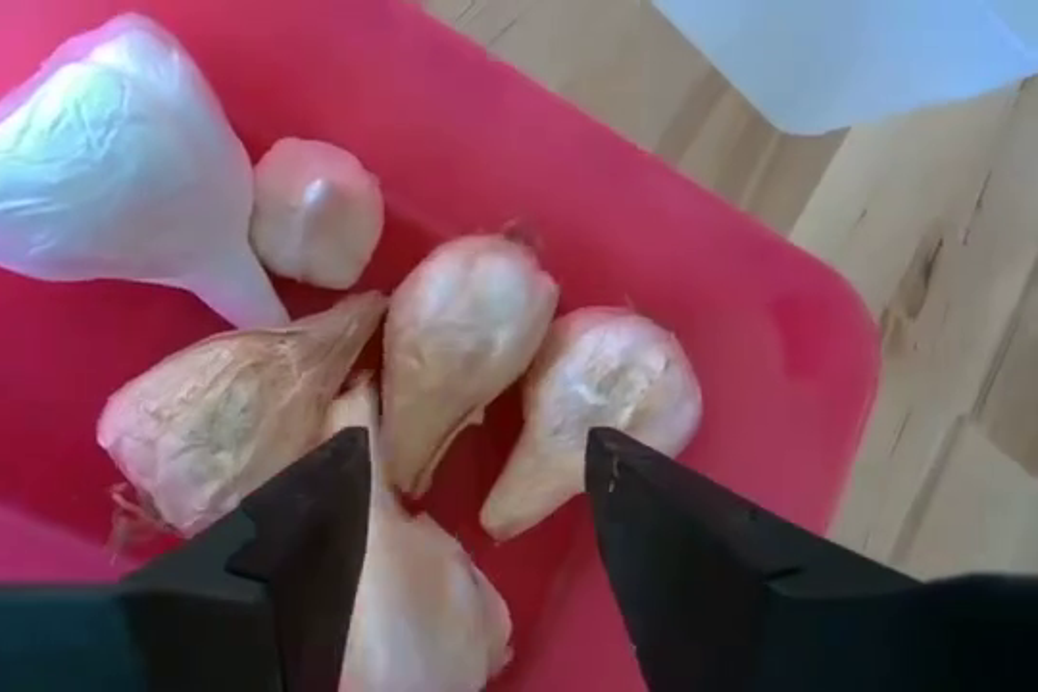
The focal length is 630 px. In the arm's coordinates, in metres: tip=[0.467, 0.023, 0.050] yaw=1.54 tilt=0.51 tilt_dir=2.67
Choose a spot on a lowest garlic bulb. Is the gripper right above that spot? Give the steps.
Lowest garlic bulb: at (389, 579)
Where the gripper would land: (434, 450)
Gap right in the image ~ -0.013 m
Gap up in the image ~ -0.024 m
Image right, in the arm's axes = (cos(yaw), sin(yaw)) = (cos(1.54), sin(1.54)) = (0.031, 1.000)
Image up, in the arm's axes = (-sin(yaw), cos(yaw)) = (-1.000, 0.031)
Move = gap right * image right + gap up * image up = -0.013 * (0.031, 1.000) + (-0.024) * (-1.000, 0.031) = (0.024, -0.014) m
Goal = tip + move = (0.467, 0.023) + (0.024, -0.014) = (0.491, 0.009) m
Distance to move = sqrt(0.024**2 + (-0.014)**2) = 0.028 m
Lined up (within 0.02 m)? 0.028 >= 0.02, so no
